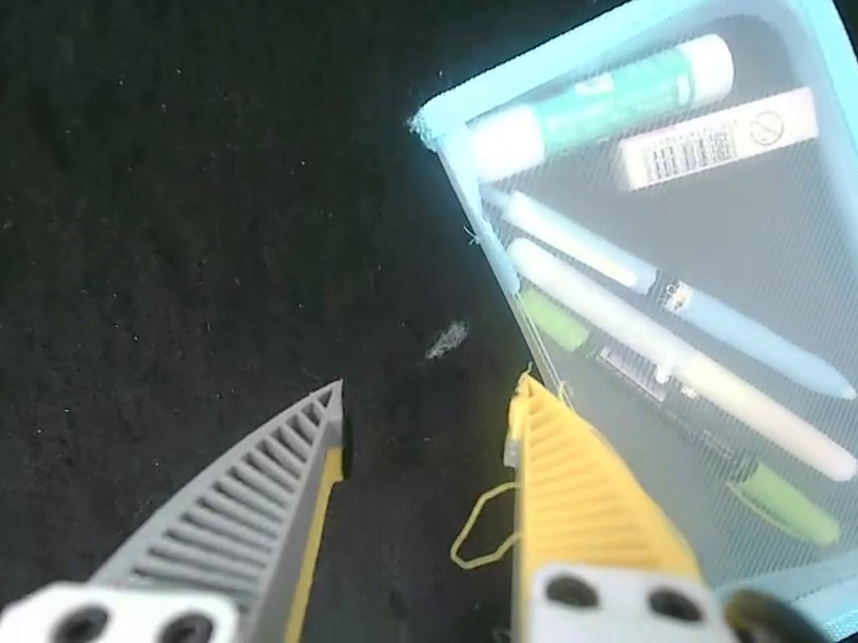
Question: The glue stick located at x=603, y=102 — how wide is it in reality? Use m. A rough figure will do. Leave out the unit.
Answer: 0.02

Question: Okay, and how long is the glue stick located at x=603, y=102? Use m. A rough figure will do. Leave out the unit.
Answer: 0.08

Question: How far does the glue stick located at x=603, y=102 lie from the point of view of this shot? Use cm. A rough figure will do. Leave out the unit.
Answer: 19

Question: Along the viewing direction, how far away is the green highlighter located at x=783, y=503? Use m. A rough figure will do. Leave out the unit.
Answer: 0.20

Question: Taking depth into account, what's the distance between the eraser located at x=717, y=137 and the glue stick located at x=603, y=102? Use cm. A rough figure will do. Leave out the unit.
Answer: 4

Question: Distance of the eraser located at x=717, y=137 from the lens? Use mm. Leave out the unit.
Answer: 192

